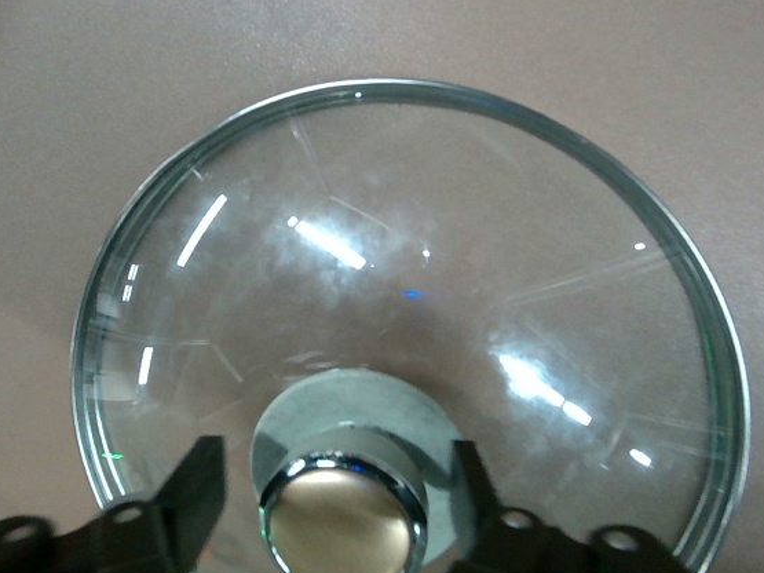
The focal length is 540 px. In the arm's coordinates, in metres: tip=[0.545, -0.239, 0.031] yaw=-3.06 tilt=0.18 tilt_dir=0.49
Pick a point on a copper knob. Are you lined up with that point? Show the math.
Copper knob: at (344, 521)
Where the gripper would land: (337, 480)
Error right in the picture ≈ 0.008 m
Error up in the picture ≈ 0.004 m
Picture right, in the arm's axes = (cos(yaw), sin(yaw)) = (cos(-3.06), sin(-3.06)) = (-0.997, -0.082)
Picture up, in the arm's axes = (-sin(yaw), cos(yaw)) = (0.082, -0.997)
Move = error right × picture right + error up × picture up = 0.008 × (-0.997, -0.082) + 0.004 × (0.082, -0.997) = (-0.008, -0.005) m
Target = tip + move = (0.545, -0.239) + (-0.008, -0.005) = (0.537, -0.244) m
Distance to move = √((-0.008)² + (-0.005)²) = 0.009 m
Lined up (within 0.02 m)? 0.009 < 0.02, so yes
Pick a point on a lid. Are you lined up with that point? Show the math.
Lid: at (408, 259)
Where the gripper would land: (337, 480)
Error right in the picture ≈ 0.019 m
Error up in the picture ≈ 0.064 m
Picture right, in the arm's axes = (cos(yaw), sin(yaw)) = (cos(-3.06), sin(-3.06)) = (-0.997, -0.082)
Picture up, in the arm's axes = (-sin(yaw), cos(yaw)) = (0.082, -0.997)
Move = error right × picture right + error up × picture up = 0.019 × (-0.997, -0.082) + 0.064 × (0.082, -0.997) = (-0.014, -0.065) m
Target = tip + move = (0.545, -0.239) + (-0.014, -0.065) = (0.531, -0.304) m
Distance to move = √((-0.014)² + (-0.065)²) = 0.066 m
Lined up (within 0.02 m)? 0.066 ≥ 0.02, so no
